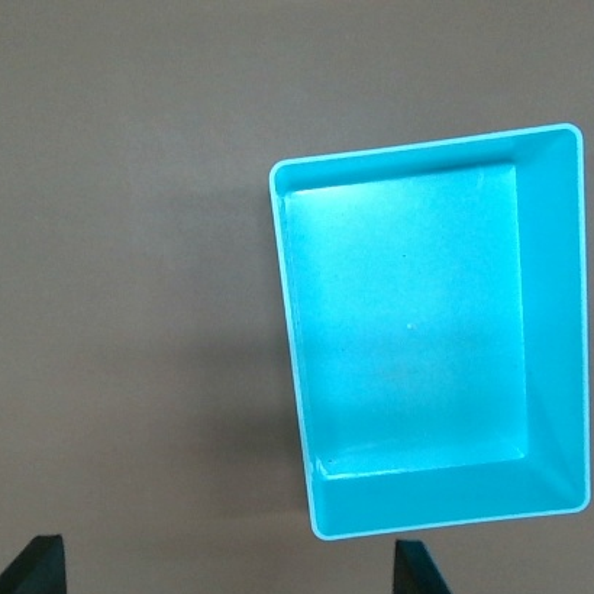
Next target the blue box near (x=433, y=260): what gripper-frame move gets the fingertips there?
17.0 cm right, 10.2 cm up, 38.4 cm forward

